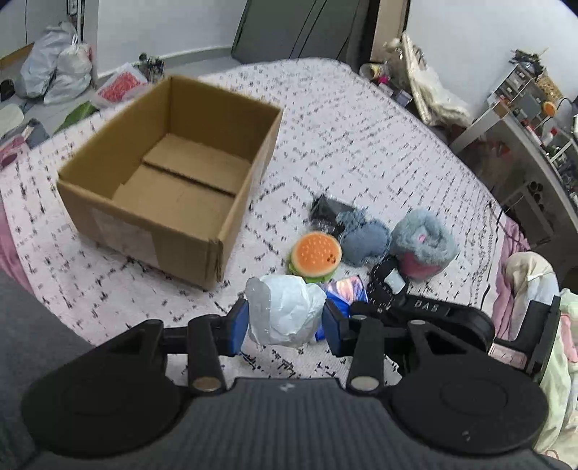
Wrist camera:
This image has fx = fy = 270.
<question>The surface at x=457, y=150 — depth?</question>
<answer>approx. 30.1 in</answer>
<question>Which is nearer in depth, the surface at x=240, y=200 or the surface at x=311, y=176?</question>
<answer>the surface at x=240, y=200</answer>
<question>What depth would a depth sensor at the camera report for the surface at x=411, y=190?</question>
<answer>approx. 17.0 in</answer>
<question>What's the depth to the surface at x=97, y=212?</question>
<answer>approx. 6.6 in</answer>
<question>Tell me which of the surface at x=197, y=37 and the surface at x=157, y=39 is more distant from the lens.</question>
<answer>the surface at x=197, y=37</answer>
